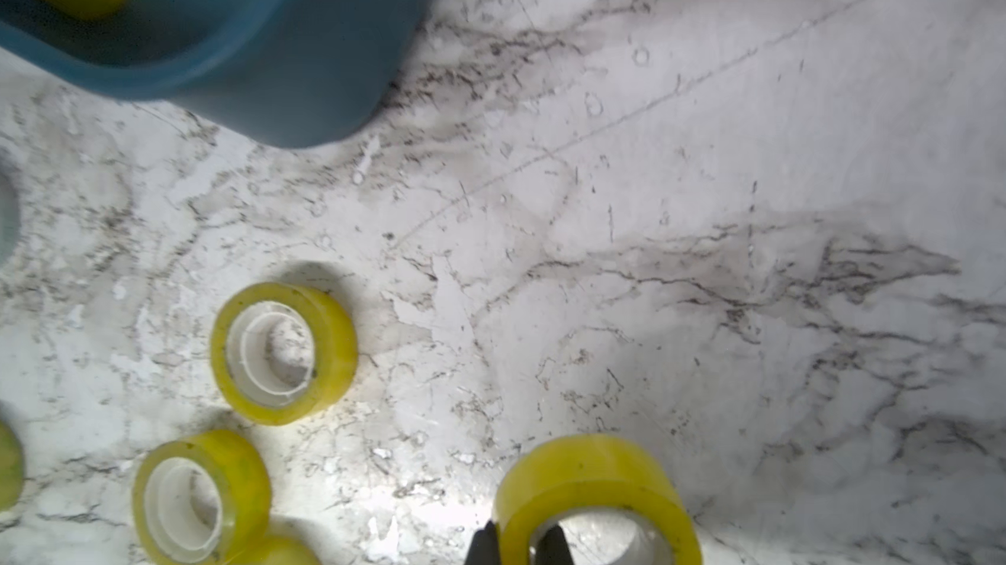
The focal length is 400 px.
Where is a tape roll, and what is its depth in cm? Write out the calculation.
Position in the image: (271, 399)
Endpoints: (211, 354), (357, 354)
Apparent span = 357 − 211 = 146 px
Physical span ≈ 5.2 cm
Distance = focal length × physical span ÷ apparent span = 400 × 5.2 ÷ 146 = 14.2 cm
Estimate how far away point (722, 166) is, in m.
0.137
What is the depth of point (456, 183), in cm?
15.1
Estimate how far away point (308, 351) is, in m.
0.161
